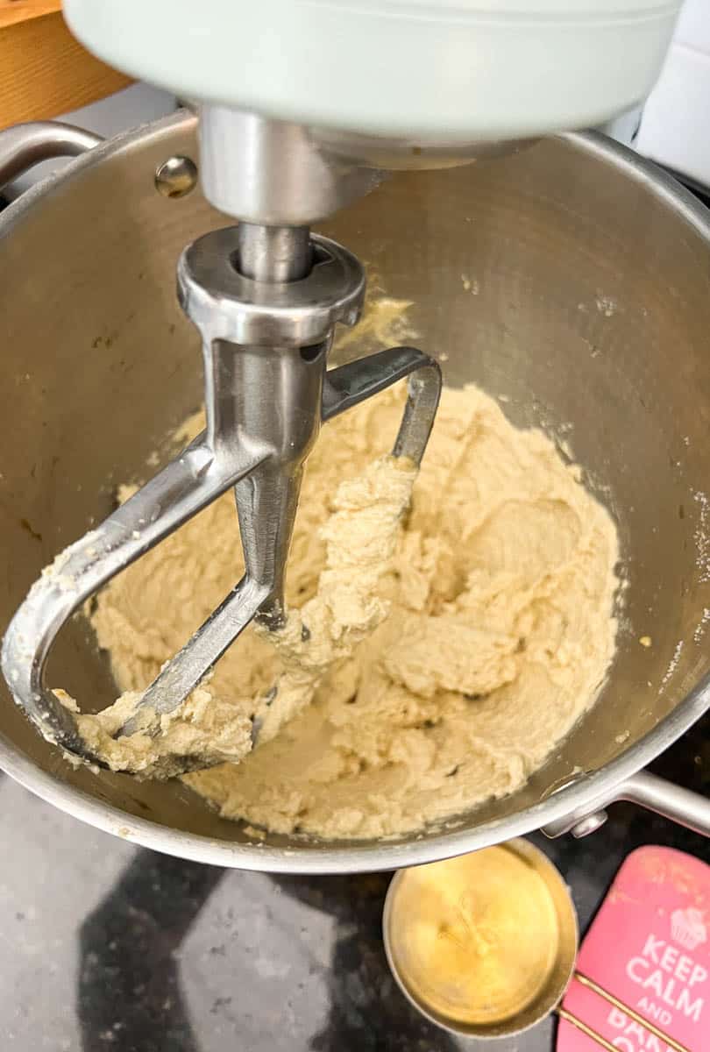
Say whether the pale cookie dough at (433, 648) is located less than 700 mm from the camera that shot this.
Yes
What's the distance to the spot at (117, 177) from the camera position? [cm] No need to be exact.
Around 30 cm
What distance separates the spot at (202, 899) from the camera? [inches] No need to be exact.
Around 13 in
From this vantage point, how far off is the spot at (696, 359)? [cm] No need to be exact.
Around 31 cm
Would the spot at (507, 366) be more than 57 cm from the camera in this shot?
No
